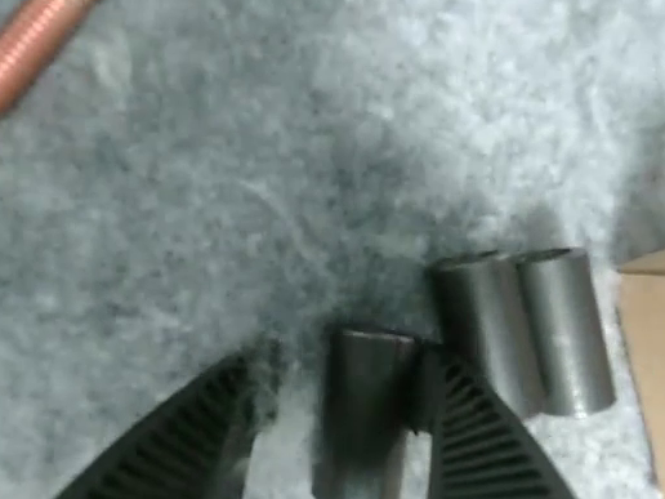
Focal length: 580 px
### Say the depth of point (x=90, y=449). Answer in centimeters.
10.9 cm

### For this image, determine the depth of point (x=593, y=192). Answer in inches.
5.6 in

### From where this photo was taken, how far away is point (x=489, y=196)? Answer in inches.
5.3 in

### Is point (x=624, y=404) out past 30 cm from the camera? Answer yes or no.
No

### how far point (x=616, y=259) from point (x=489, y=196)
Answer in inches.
1.5 in

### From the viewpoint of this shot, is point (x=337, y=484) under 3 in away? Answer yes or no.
No

